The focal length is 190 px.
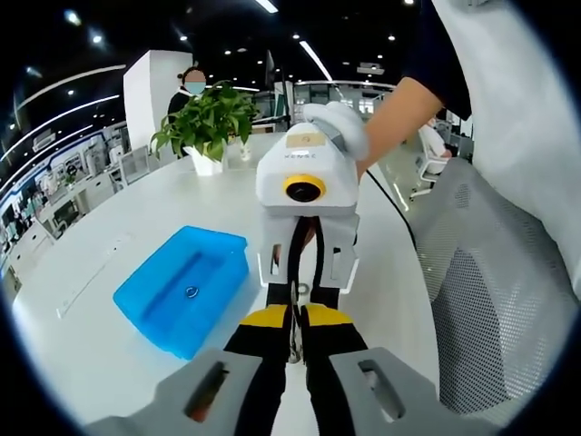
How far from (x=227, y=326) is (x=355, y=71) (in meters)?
6.21

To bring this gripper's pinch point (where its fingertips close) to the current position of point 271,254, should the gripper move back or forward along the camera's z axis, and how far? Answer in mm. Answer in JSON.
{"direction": "forward", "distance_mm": 43}

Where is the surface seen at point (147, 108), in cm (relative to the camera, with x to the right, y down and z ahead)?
(-225.3, -170.5, 191.3)

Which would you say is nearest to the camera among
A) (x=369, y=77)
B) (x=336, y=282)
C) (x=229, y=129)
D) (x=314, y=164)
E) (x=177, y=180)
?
(x=314, y=164)

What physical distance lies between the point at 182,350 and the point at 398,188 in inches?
107.67

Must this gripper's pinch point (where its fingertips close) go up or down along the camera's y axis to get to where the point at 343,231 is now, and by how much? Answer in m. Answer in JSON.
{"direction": "up", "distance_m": 0.049}

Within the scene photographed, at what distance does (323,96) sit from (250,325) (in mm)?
6302

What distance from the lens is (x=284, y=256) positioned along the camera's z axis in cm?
15.6

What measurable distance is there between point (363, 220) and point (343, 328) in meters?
0.30

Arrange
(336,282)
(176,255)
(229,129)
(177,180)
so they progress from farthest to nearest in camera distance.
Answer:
(177,180)
(229,129)
(176,255)
(336,282)

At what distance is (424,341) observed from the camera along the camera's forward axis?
0.465 ft

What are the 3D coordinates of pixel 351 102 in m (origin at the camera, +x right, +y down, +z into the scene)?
(1.769, -3.605, 4.908)

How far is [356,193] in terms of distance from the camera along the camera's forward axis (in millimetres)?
135

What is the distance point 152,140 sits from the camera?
0.50m

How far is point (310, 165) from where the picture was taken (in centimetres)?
11.0

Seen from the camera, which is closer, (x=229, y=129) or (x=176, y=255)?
(x=176, y=255)

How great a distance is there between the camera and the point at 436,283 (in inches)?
8.42

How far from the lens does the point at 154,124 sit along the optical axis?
206.1 cm

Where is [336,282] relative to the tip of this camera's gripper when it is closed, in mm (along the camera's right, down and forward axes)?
(29, -10, 26)

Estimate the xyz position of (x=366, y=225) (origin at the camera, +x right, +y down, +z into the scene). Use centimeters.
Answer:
(13.3, 1.1, 33.7)

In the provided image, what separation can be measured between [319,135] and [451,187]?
0.889 ft

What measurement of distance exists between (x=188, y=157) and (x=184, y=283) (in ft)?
3.75

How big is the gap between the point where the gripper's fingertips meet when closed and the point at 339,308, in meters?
0.11

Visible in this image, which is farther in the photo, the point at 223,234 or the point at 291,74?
the point at 291,74

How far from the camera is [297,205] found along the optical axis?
0.14 metres

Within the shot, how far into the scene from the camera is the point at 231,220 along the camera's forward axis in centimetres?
37.9
